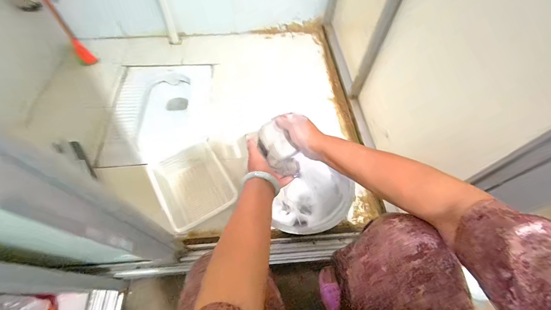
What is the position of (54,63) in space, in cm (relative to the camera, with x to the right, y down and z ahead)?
(-96.7, -39.9, 103.7)

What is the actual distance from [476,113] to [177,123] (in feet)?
3.56

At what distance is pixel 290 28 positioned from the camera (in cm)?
134.6

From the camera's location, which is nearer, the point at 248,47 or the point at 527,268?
the point at 527,268

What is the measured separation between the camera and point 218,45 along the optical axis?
1310mm

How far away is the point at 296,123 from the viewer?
18.29 inches

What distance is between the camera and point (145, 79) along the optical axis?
3.858ft

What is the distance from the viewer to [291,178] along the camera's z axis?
54.5cm

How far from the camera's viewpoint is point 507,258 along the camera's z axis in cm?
21.7

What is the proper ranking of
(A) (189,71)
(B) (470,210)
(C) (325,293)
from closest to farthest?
(B) (470,210) → (C) (325,293) → (A) (189,71)

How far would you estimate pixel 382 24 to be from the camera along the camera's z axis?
83.2cm

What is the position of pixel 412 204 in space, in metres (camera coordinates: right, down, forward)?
(0.198, 0.072, 0.342)

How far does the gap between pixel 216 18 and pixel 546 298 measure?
1.61 meters

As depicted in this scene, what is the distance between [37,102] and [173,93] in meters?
0.53

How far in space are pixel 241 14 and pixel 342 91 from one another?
783 millimetres

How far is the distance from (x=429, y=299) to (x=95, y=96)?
1345 mm

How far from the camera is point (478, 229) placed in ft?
0.83

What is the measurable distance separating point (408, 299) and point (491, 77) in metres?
0.52

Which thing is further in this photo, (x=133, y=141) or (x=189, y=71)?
(x=189, y=71)

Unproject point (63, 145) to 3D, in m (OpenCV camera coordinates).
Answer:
(-0.738, -0.033, 0.826)

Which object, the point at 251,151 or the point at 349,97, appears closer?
the point at 251,151

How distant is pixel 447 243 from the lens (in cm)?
31.0

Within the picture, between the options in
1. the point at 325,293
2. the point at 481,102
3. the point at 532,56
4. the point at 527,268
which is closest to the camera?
the point at 527,268
